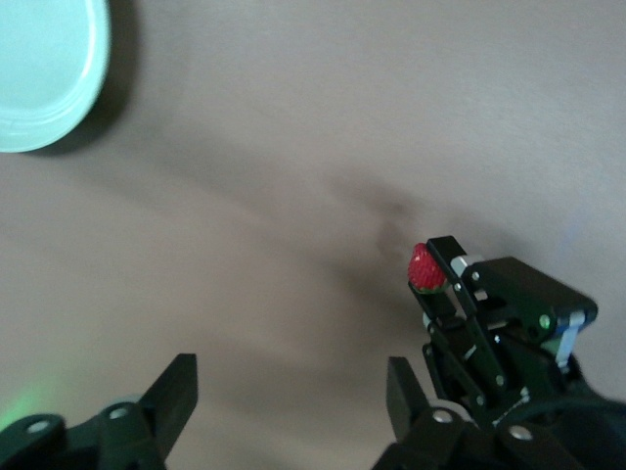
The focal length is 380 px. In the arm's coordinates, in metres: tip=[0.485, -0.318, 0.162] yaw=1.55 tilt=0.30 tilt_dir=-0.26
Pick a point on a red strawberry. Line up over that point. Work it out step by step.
Red strawberry: pixel (426, 276)
Where the gripper would land: (317, 240)
Error right in the picture ≈ 0.077 m
Error up in the picture ≈ 0.002 m
Picture right, in the arm's axes = (cos(yaw), sin(yaw)) = (cos(1.55), sin(1.55)) = (0.021, 1.000)
Picture up, in the arm's axes = (-sin(yaw), cos(yaw)) = (-1.000, 0.021)
Move = error right * picture right + error up * picture up = 0.077 * (0.021, 1.000) + 0.002 * (-1.000, 0.021) = (0.000, 0.077) m
New position = tip + move = (0.485, -0.318) + (0.000, 0.077) = (0.485, -0.241) m
Length of the move = sqrt(0.000^2 + 0.077^2) = 0.077 m
Lined up already (within 0.02 m)? 0.077 >= 0.02, so no
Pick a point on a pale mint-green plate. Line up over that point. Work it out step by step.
Pale mint-green plate: pixel (55, 41)
Where the gripper would land: (317, 240)
Error right in the picture ≈ -0.185 m
Error up in the picture ≈ 0.155 m
Picture right, in the arm's axes = (cos(yaw), sin(yaw)) = (cos(1.55), sin(1.55)) = (0.021, 1.000)
Picture up, in the arm's axes = (-sin(yaw), cos(yaw)) = (-1.000, 0.021)
Move = error right * picture right + error up * picture up = -0.185 * (0.021, 1.000) + 0.155 * (-1.000, 0.021) = (-0.159, -0.182) m
New position = tip + move = (0.485, -0.318) + (-0.159, -0.182) = (0.326, -0.500) m
Length of the move = sqrt((-0.159)^2 + (-0.182)^2) = 0.242 m
Lined up already (within 0.02 m)? 0.242 >= 0.02, so no
